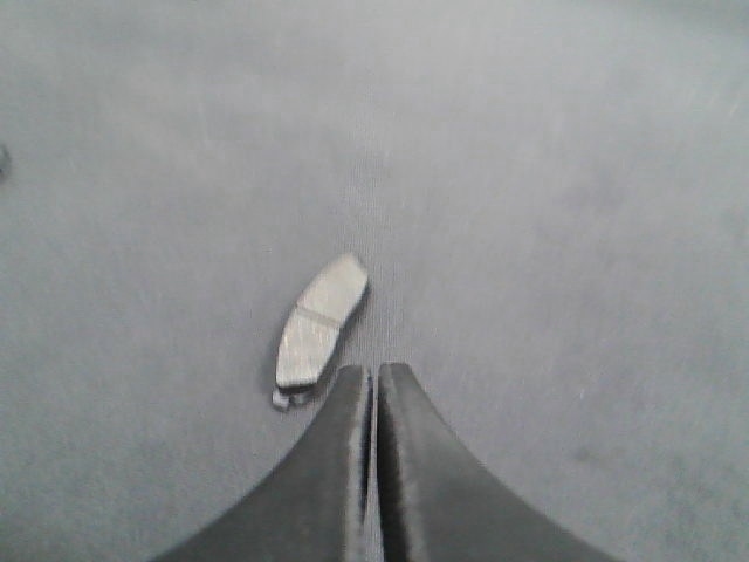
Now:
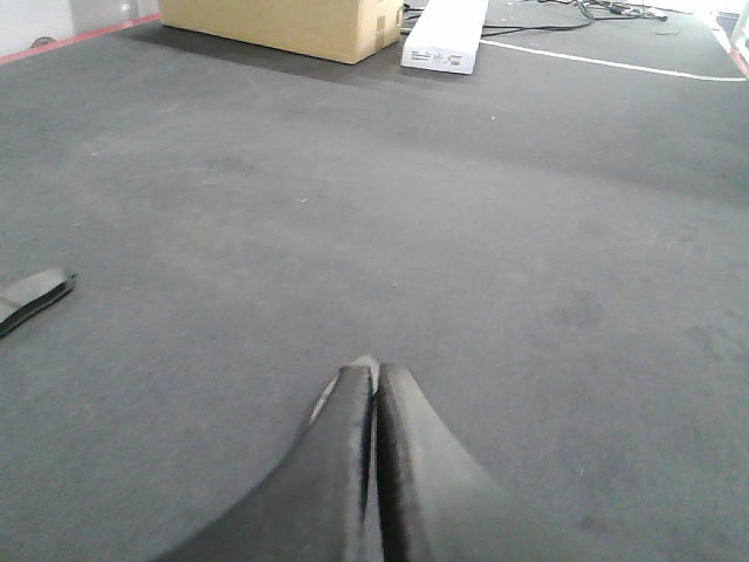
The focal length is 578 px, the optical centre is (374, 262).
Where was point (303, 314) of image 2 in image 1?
[277, 199]
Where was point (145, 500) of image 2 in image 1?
[101, 431]
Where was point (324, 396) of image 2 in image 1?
[299, 309]
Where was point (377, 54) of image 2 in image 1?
out of view
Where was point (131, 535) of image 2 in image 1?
[87, 472]
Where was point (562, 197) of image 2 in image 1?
[593, 34]
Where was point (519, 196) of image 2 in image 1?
[541, 33]
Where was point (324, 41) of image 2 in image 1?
out of view
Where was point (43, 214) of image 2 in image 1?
out of view
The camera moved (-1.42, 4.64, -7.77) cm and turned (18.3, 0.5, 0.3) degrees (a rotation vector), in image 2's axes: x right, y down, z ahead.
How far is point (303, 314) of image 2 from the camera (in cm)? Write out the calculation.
Match in image 1: (277, 199)
Lens distortion: small
With the camera's turn undone = (277, 199) rotated by (-18.3, -0.5, -0.3) degrees = (270, 386)
Disparity in y = 386 - 314 = 72 px
Pixels from centre = 386 - 262 = 124 px
Depth = (focal length * move down - pixels from centre * move ahead) / disparity = (578 * 4.64 - 124 * (-7.77)) / 72 = (2681.92 - (-963.48)) / 72 = 3645.4 / 72 = 50.6 cm
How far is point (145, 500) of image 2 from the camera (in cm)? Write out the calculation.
Match in image 1: (101, 431)
Lens distortion: small
With the camera's turn undone = (101, 431) rotated by (-18.3, -0.5, -0.3) degrees = (50, 664)
Disparity in y = 664 - 500 = 164 px
Pixels from centre = 664 - 262 = 402 px
Depth = (focal length * move down - pixels from centre * move ahead) / disparity = (578 * 4.64 - 402 * (-7.77)) / 164 = (2681.92 - (-3123.54)) / 164 = 5805.46 / 164 = 35.4 cm
